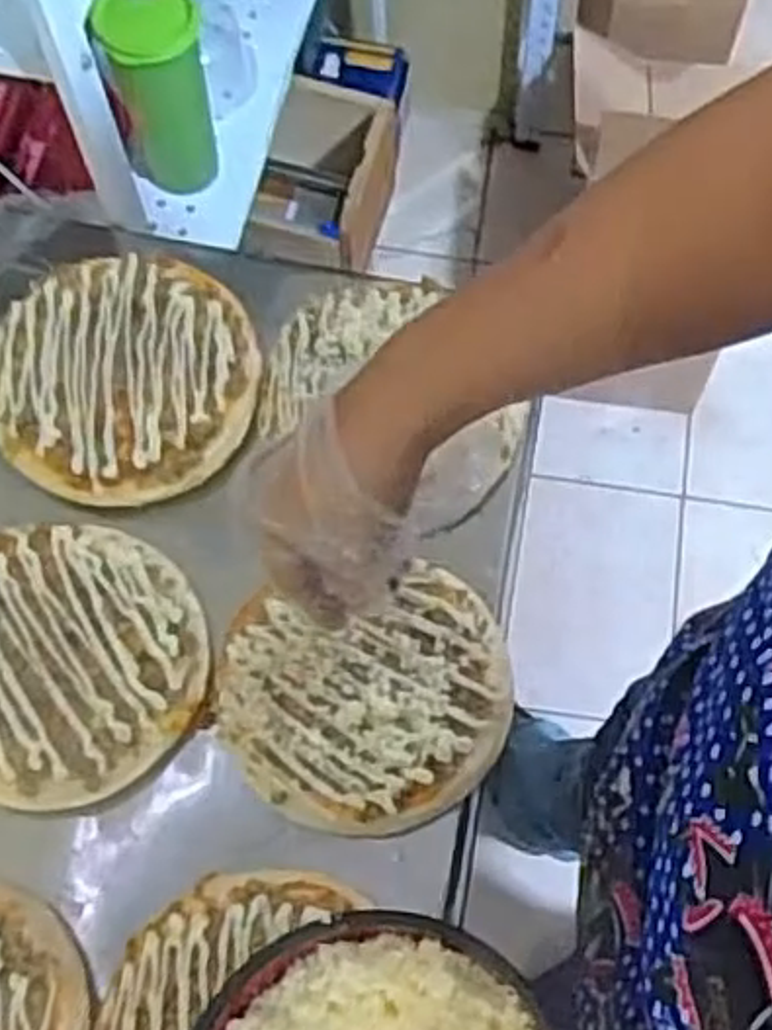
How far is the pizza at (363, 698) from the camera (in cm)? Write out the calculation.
Edge pixels: (213, 698), (514, 698)
Real span: about 15.5 cm
Apparent span = 514 - 213 = 301 px
Focal length: about 1190 px
Distance from the camera = focal length * real span / apparent span = 1190 * 15.5 / 301 = 61.3 cm
